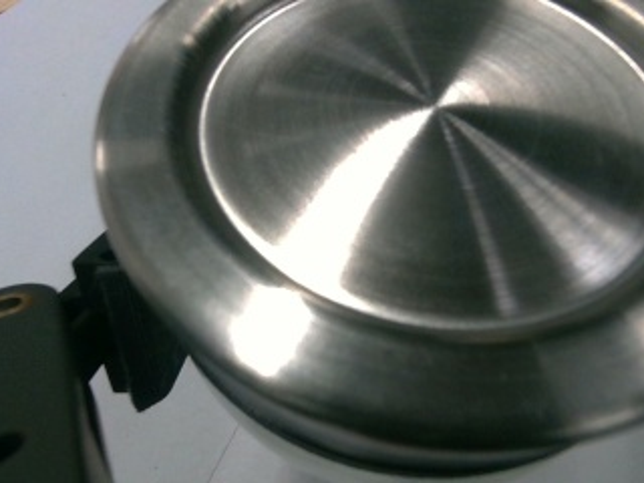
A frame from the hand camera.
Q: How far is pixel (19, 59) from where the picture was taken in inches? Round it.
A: Around 12in.
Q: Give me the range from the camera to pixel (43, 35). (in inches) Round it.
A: Around 13in.
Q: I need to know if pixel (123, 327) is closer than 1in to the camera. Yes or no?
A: No.
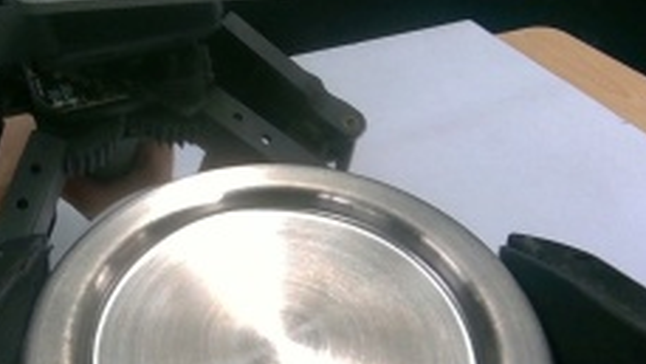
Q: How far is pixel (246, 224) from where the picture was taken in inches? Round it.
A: Around 4in.
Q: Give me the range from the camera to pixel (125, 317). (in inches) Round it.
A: Around 3in.
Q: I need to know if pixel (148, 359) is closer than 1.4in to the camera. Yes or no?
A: No.
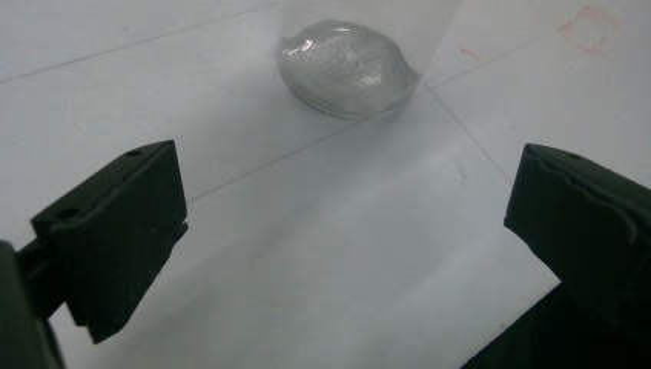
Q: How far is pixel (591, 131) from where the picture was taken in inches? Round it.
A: Around 7in.
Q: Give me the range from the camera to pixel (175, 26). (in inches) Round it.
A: Around 7in.
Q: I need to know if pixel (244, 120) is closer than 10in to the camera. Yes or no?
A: Yes.
